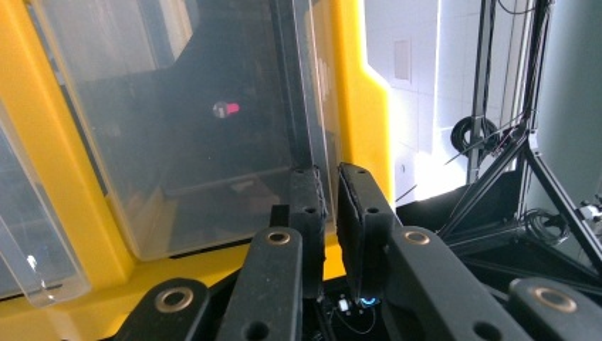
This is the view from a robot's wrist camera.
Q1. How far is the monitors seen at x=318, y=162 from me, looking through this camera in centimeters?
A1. no monitors in view

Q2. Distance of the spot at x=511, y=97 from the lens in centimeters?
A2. 130.8

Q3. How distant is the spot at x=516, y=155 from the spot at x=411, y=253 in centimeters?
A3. 144.9

